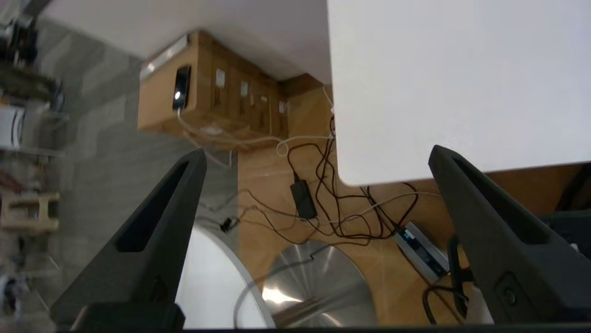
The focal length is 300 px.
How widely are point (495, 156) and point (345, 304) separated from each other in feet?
3.464

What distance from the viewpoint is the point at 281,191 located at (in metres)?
1.544

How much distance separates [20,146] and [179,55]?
3.262 metres

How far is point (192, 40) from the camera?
1.091m

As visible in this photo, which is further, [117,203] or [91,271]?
[117,203]

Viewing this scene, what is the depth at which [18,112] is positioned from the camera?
317.7cm

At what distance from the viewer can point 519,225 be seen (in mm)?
82

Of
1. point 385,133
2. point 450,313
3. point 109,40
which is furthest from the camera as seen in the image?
point 109,40

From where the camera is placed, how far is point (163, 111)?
1.147 metres

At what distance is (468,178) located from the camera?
3.86 inches

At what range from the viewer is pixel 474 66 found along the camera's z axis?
44.5 centimetres

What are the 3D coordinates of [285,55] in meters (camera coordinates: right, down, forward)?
(-0.062, -0.486, 1.262)

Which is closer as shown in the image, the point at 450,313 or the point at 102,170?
the point at 450,313

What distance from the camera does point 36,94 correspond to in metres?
3.425

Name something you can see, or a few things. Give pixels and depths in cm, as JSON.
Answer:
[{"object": "power brick", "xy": [302, 199], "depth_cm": 143.9}]

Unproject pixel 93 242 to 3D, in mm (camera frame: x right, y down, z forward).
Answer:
(-1865, 646, 2663)

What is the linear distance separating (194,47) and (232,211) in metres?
0.936

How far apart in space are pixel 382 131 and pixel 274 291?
3.996 feet
